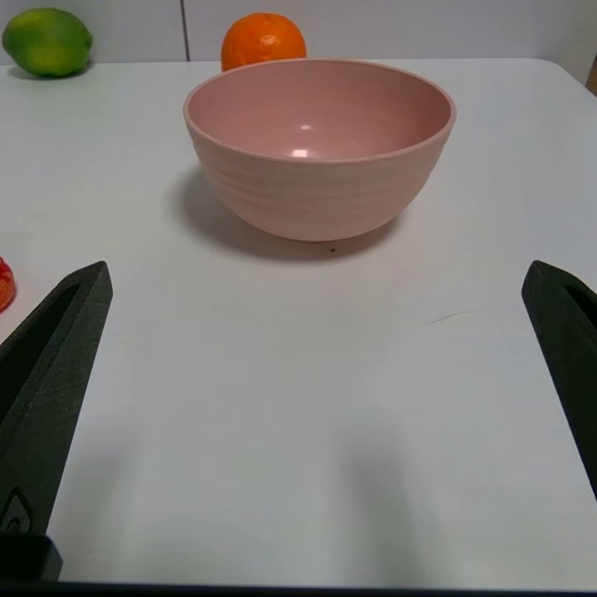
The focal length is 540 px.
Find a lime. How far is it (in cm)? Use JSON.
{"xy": [45, 34], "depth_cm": 53.0}
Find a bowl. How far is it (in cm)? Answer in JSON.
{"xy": [321, 131], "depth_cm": 37.9}
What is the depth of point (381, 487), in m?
0.21
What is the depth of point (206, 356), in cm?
25.9
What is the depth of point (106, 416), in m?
0.23
